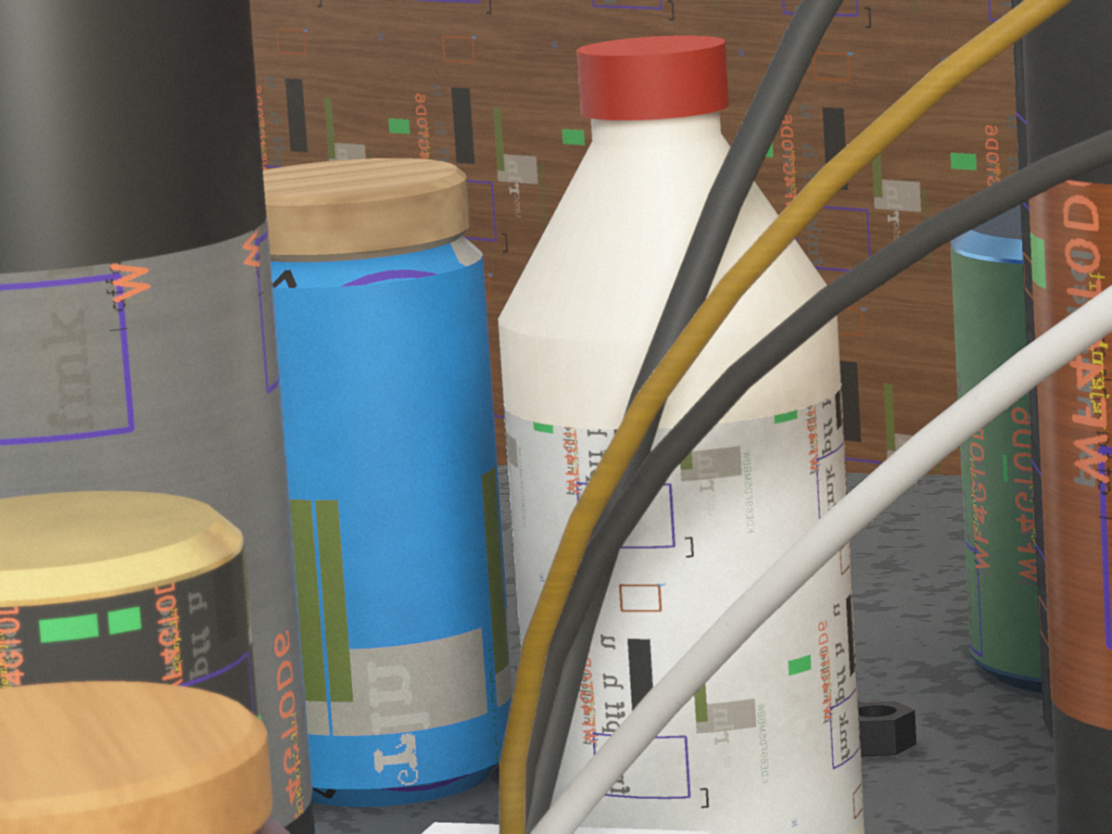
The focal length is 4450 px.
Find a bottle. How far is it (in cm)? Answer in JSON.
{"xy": [717, 502], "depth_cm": 88.0}
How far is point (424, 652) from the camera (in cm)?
99.5
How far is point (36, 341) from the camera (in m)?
0.811
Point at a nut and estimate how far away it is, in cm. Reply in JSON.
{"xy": [886, 727], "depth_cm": 101.8}
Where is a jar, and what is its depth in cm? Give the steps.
Location: (390, 477)
Edge pixels: (368, 159), (419, 802)
Apparent size = sqrt((419 - 368)^2 + (802 - 159)^2) = 645 px
Real size: about 14.7 cm
Depth = focal length * real size / apparent size = 4450 * 14.7 / 645 = 101.4 cm
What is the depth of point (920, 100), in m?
0.753
